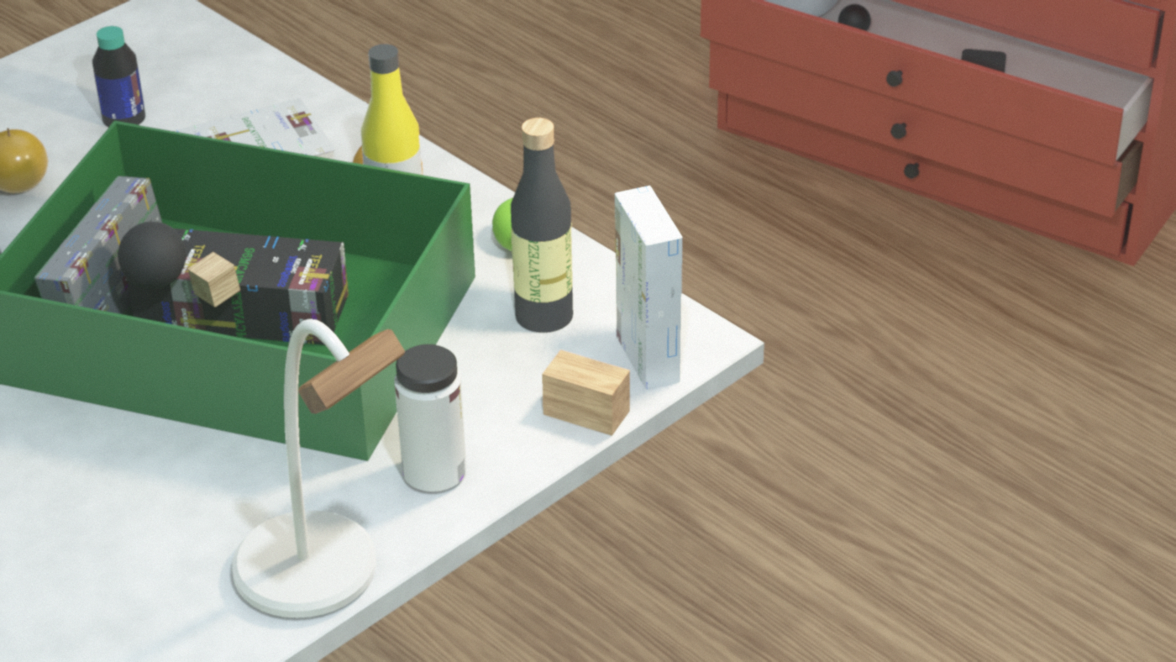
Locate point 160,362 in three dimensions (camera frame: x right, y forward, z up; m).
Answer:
(-0.408, 2.209, -0.030)

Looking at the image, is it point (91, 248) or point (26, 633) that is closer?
point (26, 633)

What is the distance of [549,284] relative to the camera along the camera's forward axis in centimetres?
231.3

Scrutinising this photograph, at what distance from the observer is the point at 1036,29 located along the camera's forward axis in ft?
12.323

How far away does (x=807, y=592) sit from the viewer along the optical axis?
10.950ft

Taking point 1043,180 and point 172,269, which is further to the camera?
point 1043,180

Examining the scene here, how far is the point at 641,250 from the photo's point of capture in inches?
86.08

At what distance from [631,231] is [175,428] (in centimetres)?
48.1

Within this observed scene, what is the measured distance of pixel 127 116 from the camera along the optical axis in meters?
2.640

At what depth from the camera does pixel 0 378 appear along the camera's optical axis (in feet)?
7.530

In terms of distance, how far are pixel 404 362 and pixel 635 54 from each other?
244.7 centimetres

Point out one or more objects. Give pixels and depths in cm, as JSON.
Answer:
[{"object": "ball", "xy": [151, 254], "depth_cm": 225.6}, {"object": "jar", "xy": [430, 417], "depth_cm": 210.4}]

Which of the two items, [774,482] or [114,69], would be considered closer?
[114,69]

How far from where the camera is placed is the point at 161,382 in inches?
87.63

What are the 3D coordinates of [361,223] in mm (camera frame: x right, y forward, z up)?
(-237, 2424, 112)

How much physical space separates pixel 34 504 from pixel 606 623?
1280 mm

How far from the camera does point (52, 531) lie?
2.136m

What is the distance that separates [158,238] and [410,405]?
34.3cm
